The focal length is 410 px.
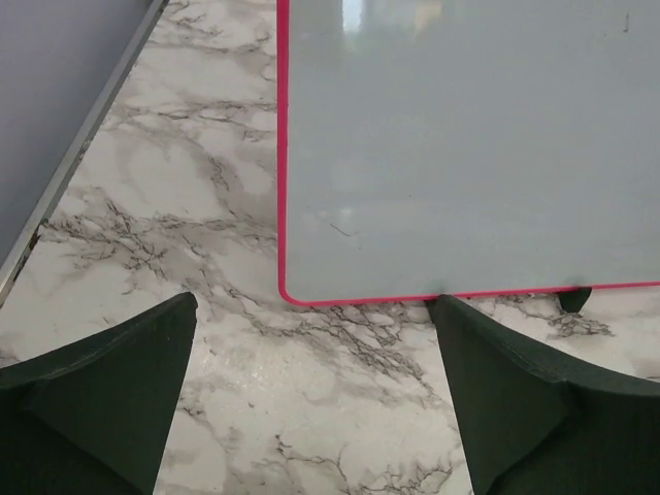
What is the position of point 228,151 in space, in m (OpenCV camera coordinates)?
(-0.107, -0.104, 0.412)

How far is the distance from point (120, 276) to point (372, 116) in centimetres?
26.2

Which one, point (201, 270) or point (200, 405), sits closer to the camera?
point (200, 405)

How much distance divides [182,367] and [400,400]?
255 millimetres

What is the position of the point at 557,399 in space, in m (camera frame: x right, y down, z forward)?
(0.039, 0.026, 0.069)

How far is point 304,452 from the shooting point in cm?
32.3

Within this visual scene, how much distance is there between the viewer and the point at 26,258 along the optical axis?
349 mm

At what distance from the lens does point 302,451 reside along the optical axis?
32.4 cm

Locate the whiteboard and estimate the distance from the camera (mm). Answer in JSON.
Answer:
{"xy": [464, 155], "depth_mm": 256}

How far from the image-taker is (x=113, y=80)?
431mm

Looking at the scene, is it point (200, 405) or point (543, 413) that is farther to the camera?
point (200, 405)

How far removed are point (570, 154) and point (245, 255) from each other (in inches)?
10.68

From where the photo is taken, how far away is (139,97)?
0.420 meters

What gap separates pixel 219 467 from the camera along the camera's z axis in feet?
1.020

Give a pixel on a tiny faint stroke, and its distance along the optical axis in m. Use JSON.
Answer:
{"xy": [337, 229], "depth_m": 0.287}

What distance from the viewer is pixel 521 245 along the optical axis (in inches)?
12.99

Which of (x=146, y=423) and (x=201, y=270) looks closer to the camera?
(x=146, y=423)

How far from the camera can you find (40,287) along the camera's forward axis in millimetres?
339

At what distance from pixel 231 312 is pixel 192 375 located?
6.0cm
